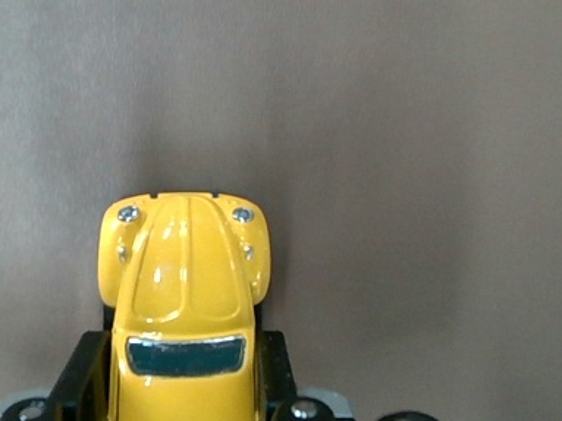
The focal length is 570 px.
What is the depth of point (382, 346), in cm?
17.4
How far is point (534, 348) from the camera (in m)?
0.178
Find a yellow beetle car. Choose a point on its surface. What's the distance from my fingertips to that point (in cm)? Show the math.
Where the fingertips would meet: at (181, 362), depth ≈ 16.4 cm
Yellow beetle car: at (185, 257), depth ≈ 13.7 cm
Ahead = object depth - fingertip depth = 13.7 - 16.4 = -2.7 cm
Right of the fingertips ≈ 0.3 cm
Down from the fingertips ≈ -3.6 cm
Total distance = √(ahead² + right² + down²) = √((-2.7)² + 0.3² + (-3.6)²) = 4.5 cm
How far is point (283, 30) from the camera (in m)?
0.169
